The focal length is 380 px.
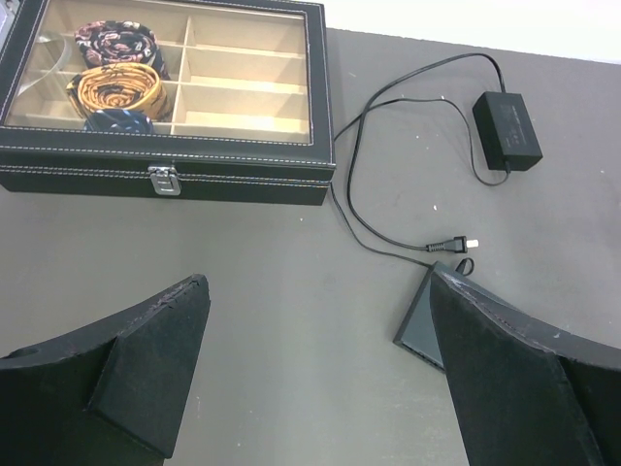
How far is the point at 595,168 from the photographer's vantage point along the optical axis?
0.537 metres

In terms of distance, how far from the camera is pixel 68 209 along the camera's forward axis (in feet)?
1.307

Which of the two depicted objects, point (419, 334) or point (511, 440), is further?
point (419, 334)

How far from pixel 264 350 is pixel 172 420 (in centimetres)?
26.4

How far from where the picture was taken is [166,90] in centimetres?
41.8

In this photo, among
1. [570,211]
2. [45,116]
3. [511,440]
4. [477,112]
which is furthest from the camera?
[477,112]

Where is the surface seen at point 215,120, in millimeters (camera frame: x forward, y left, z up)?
(462, 122, 138)

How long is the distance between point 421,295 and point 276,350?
0.524 ft

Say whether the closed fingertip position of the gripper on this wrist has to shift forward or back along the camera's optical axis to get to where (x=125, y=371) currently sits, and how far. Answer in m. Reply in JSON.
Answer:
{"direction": "back", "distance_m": 0.062}

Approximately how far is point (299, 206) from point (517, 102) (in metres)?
0.341

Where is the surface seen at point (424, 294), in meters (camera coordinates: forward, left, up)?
(0.397, -0.114, -0.064)

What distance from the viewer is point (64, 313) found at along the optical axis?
1.173 ft

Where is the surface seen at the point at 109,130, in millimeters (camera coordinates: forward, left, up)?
(361, 198, 99)

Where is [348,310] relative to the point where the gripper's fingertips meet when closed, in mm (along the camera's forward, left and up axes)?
(250, -34, -61)

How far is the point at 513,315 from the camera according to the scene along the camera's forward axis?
0.321ft

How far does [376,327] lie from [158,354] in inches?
12.51

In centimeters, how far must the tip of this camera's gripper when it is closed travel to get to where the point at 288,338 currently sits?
24.7

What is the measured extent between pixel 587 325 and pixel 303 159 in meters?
0.378

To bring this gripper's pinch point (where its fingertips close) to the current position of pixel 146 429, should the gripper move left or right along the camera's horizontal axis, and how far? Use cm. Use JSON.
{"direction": "left", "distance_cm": 4.5}

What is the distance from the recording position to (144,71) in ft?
1.309

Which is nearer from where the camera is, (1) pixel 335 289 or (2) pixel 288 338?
(2) pixel 288 338

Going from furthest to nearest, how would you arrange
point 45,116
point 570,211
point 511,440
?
point 570,211
point 45,116
point 511,440

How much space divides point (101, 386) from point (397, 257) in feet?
1.249

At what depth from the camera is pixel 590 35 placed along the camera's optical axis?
628mm

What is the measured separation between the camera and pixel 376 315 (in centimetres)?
40.2

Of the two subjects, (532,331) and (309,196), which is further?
(309,196)

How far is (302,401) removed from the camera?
14.08 inches
